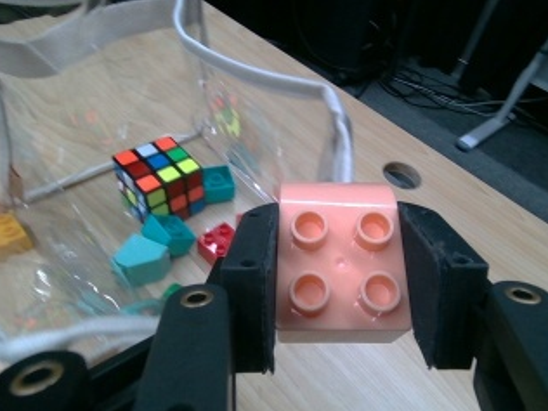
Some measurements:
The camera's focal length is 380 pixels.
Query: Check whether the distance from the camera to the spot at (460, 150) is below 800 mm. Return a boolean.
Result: false
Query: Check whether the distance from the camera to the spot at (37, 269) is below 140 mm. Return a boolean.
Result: false
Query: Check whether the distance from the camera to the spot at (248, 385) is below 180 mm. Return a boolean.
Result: false
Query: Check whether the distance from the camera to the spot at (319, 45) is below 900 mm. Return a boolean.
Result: false
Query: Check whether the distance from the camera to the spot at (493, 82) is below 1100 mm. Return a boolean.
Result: false
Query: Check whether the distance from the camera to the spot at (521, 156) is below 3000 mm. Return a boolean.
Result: true
